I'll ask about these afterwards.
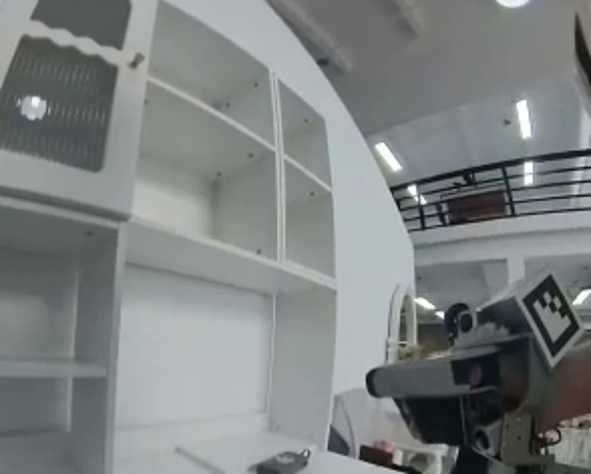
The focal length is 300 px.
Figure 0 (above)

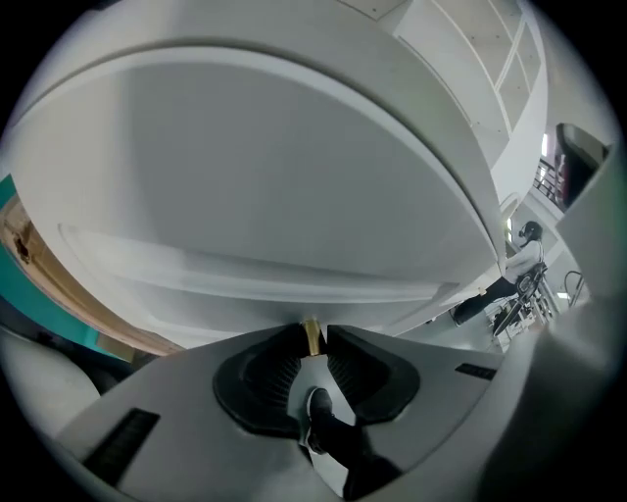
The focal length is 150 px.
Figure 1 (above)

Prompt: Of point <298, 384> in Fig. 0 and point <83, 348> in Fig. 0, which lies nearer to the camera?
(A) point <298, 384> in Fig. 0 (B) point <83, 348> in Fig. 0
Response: B

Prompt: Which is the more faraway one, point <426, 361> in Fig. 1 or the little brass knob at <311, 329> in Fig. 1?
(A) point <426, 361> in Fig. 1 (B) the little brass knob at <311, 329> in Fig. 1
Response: B

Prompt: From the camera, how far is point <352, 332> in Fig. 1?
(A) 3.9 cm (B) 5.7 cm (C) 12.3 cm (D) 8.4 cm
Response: D

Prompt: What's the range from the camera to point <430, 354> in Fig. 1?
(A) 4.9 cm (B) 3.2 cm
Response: A

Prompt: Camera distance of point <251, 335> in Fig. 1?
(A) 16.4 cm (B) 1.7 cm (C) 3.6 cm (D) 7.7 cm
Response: D

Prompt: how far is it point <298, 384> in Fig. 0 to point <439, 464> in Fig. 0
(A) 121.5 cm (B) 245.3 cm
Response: A

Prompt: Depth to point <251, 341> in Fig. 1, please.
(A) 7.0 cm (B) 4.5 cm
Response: A

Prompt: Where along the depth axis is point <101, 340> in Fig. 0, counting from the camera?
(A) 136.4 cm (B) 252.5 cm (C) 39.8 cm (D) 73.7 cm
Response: C

